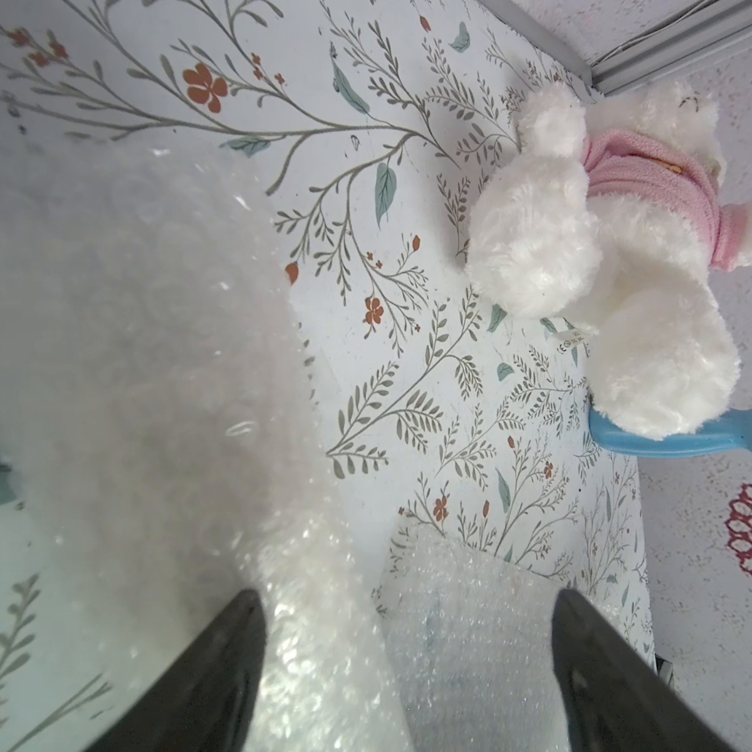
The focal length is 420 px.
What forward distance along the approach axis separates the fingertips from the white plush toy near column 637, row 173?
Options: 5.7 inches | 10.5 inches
10.5 inches
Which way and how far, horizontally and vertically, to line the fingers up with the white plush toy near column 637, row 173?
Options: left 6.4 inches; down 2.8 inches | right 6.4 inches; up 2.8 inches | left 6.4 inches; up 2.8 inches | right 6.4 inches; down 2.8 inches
right 6.4 inches; up 2.8 inches
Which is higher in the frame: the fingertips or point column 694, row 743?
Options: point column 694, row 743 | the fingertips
the fingertips
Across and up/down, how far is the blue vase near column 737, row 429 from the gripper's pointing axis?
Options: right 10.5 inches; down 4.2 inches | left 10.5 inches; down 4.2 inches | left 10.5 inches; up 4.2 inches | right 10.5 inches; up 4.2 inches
right 10.5 inches; down 4.2 inches
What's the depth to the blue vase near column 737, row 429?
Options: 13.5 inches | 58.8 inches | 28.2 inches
13.5 inches
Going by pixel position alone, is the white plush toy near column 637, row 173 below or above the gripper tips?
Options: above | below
above
